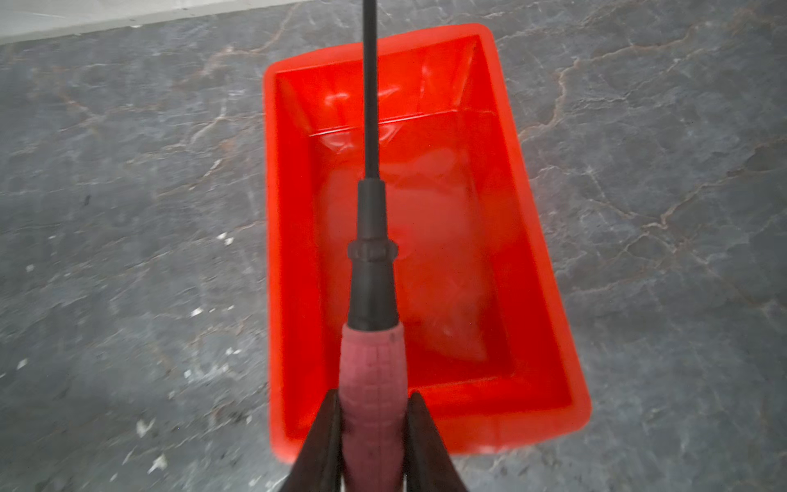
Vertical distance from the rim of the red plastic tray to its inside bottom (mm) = 58
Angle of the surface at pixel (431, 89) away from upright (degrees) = 0
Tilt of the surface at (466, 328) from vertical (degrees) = 90
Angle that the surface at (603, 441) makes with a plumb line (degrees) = 90
